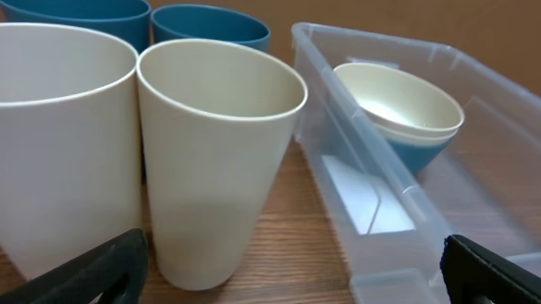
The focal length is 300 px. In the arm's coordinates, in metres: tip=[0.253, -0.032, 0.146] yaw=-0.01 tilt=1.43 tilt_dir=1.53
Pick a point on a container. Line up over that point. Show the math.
Container: pixel (500, 192)
Where the gripper would land: below the image
Gap right in the image ~ 0.309 m
Gap up in the image ~ 0.226 m
Image right, in the arm's axes = (cos(yaw), sin(yaw)) = (cos(-0.01), sin(-0.01)) = (1.000, -0.010)
Image up, in the arm's axes = (-sin(yaw), cos(yaw)) = (0.010, 1.000)
Move = gap right * image right + gap up * image up = 0.309 * (1.000, -0.010) + 0.226 * (0.010, 1.000) = (0.311, 0.223) m
Target = tip + move = (0.253, -0.032) + (0.311, 0.223) = (0.564, 0.191) m
Distance to move = sqrt(0.311**2 + 0.223**2) = 0.383 m
Lined up before the move (within 0.02 m)? 0.383 >= 0.02, so no
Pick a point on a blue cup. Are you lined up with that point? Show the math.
Blue cup: pixel (99, 8)
Where the gripper would land: below the image
Gap right in the image ~ -0.164 m
Gap up in the image ~ 0.202 m
Image right, in the arm's axes = (cos(yaw), sin(yaw)) = (cos(-0.01), sin(-0.01)) = (1.000, -0.010)
Image up, in the arm's axes = (-sin(yaw), cos(yaw)) = (0.010, 1.000)
Move = gap right * image right + gap up * image up = -0.164 * (1.000, -0.010) + 0.202 * (0.010, 1.000) = (-0.162, 0.204) m
Target = tip + move = (0.253, -0.032) + (-0.162, 0.204) = (0.091, 0.172) m
Distance to move = sqrt((-0.162)**2 + 0.204**2) = 0.260 m
Lined up (within 0.02 m)? 0.260 >= 0.02, so no
